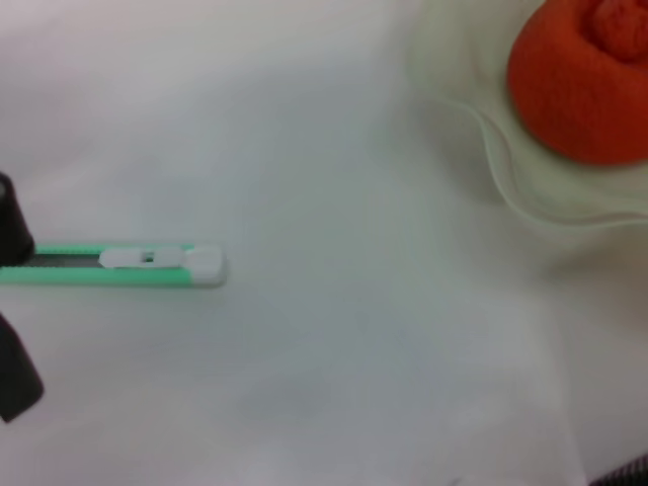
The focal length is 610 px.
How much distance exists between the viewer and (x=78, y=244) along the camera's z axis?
257mm

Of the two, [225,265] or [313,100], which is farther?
[313,100]

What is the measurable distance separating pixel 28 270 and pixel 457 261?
0.574 ft

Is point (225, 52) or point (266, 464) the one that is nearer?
point (266, 464)

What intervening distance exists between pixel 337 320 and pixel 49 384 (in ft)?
0.363

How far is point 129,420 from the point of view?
225 millimetres

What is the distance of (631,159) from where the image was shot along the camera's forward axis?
259 millimetres

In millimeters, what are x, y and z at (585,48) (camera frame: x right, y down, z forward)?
(102, -79, 248)

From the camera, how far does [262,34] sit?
0.315m

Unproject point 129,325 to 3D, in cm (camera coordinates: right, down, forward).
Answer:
(-7.9, 3.2, 24.2)

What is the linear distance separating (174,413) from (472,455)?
109 millimetres

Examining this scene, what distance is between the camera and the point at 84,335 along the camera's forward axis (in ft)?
0.786

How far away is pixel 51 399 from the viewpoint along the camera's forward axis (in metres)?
0.228

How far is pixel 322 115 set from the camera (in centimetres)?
29.3

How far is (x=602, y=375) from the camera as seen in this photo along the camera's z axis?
0.238 metres

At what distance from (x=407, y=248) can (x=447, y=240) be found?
0.058 ft

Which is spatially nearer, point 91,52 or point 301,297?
point 301,297

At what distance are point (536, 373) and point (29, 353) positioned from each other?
0.194m

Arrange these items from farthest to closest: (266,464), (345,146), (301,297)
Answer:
1. (345,146)
2. (301,297)
3. (266,464)

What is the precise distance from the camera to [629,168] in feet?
0.890

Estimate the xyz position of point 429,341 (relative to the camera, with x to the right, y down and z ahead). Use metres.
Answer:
(0.039, 0.038, 0.242)

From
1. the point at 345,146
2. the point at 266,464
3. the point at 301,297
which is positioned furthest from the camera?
the point at 345,146

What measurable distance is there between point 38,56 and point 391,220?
19.3cm
